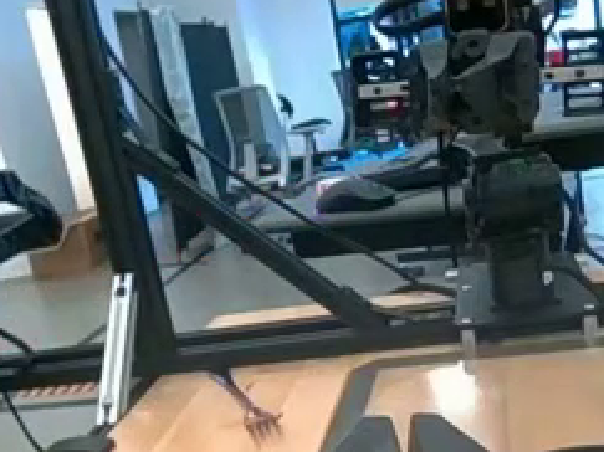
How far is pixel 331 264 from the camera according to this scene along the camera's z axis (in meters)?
1.11

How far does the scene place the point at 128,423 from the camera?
690 millimetres

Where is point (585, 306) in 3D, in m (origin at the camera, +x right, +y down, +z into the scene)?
(0.245, 0.070, 0.687)

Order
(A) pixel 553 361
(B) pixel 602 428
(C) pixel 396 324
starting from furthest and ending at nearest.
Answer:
(C) pixel 396 324 → (A) pixel 553 361 → (B) pixel 602 428

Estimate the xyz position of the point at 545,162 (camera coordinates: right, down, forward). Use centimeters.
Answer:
(21.2, -5.4, 70.6)

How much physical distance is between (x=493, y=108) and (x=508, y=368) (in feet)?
0.76

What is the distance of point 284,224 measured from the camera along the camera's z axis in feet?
3.74

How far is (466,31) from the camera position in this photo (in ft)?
1.92

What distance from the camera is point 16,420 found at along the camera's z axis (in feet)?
2.51

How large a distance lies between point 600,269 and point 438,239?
0.29m

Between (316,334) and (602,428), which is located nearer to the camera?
(602,428)

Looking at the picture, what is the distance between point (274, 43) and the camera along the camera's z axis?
16.455 ft

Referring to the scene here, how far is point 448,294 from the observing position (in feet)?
2.82

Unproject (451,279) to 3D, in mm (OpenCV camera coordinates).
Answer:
(165, 60, 887)

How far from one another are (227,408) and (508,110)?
337 millimetres

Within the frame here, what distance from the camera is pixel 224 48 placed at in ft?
16.28

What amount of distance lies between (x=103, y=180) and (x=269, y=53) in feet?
14.38

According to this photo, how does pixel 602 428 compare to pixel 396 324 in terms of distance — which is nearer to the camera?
pixel 602 428

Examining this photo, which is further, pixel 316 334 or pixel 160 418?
pixel 316 334

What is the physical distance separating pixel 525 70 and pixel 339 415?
0.29 meters

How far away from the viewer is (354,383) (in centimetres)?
67.8

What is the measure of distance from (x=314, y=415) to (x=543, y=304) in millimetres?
237

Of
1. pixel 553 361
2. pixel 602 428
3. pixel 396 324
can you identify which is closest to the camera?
pixel 602 428
